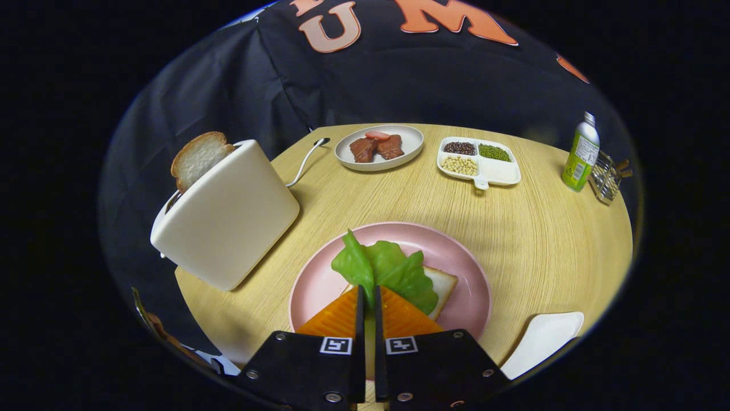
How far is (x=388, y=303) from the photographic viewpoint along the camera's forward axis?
0.111 meters

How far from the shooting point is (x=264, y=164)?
21.4 cm

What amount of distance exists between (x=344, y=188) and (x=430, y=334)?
1.004ft

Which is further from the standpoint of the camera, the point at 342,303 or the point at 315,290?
the point at 315,290

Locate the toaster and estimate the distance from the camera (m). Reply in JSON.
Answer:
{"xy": [225, 214], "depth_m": 0.179}

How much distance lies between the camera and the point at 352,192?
32.4 centimetres

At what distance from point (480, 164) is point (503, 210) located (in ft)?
0.365

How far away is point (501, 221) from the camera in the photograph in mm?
213

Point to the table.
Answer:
(547, 240)

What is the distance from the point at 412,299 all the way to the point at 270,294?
19.4cm

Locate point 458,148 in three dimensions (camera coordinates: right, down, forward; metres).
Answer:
(0.183, -0.155, 0.338)

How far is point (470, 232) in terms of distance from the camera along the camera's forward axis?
21.6 cm

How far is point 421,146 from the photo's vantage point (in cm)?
35.2

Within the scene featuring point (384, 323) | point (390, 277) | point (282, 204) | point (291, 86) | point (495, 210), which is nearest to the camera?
point (384, 323)

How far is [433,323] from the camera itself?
8.4 centimetres

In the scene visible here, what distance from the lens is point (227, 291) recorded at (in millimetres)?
219

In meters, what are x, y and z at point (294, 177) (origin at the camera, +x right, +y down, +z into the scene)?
(-0.181, -0.096, 0.414)

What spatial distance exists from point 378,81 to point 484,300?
0.771m

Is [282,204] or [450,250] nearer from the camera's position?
[450,250]
